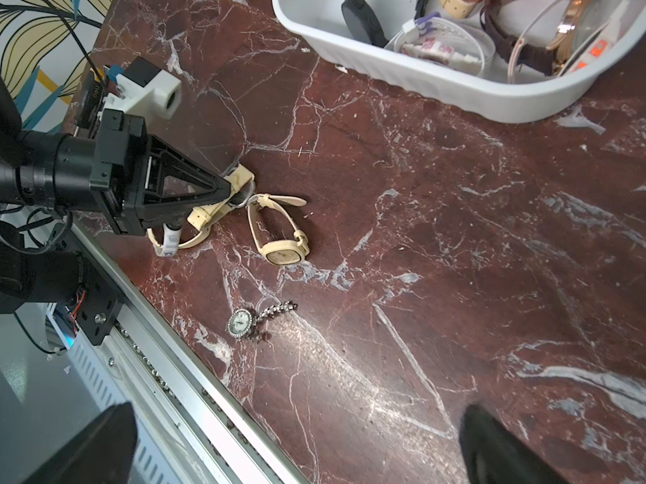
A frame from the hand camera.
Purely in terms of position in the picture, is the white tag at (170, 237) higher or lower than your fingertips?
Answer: higher
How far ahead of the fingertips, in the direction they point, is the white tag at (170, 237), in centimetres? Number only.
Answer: 23.9
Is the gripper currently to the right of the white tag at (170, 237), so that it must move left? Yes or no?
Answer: yes
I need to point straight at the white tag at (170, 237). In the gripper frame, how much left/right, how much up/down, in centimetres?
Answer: left: 12.4 / down: 7.0
